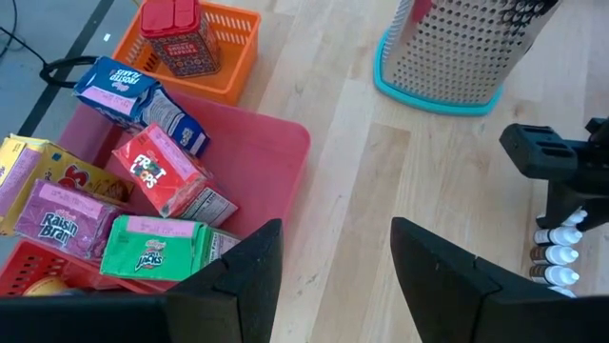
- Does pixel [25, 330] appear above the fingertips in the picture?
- no
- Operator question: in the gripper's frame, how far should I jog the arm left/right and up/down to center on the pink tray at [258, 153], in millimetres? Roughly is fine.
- left 69 millimetres; down 46 millimetres
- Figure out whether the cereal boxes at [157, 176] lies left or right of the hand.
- left
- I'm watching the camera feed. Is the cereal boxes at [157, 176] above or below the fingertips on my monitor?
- above
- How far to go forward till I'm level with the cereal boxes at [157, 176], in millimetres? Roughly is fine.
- 122 millimetres
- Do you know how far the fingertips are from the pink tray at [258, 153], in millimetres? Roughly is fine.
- 267 millimetres
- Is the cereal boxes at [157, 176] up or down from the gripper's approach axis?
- down
